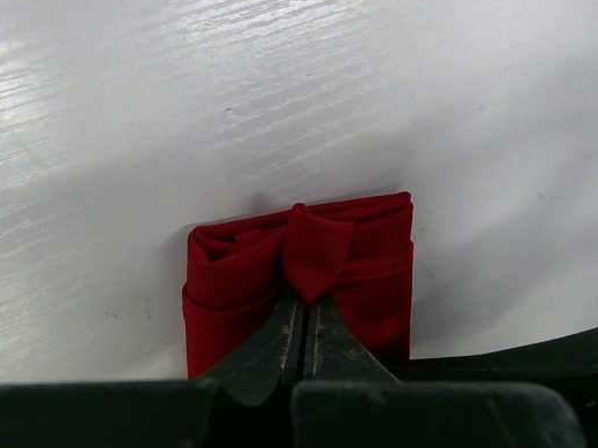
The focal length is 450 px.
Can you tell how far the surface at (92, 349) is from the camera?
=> 5.4 in
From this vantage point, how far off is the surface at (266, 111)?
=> 5.2 in
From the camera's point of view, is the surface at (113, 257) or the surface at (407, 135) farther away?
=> The surface at (407, 135)
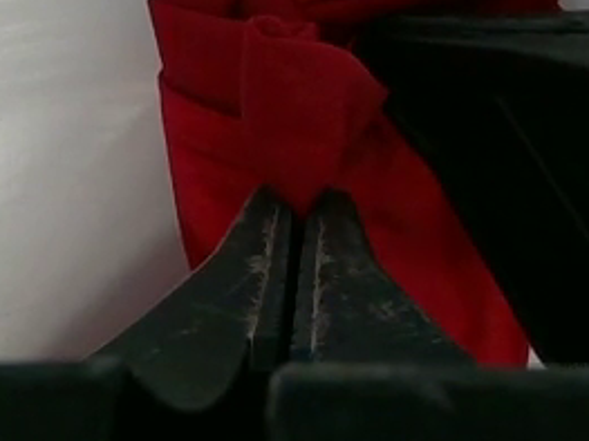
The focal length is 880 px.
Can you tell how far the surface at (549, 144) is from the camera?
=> 5.8 in
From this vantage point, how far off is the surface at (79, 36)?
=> 7.0 in
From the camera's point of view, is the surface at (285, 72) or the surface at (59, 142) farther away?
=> The surface at (59, 142)
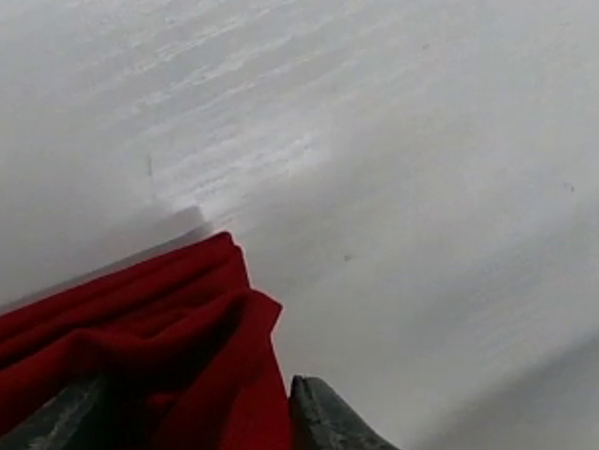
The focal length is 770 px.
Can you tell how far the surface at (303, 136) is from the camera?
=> 6.4 in
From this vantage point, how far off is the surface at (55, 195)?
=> 5.7 in
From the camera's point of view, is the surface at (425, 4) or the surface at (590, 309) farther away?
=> The surface at (590, 309)
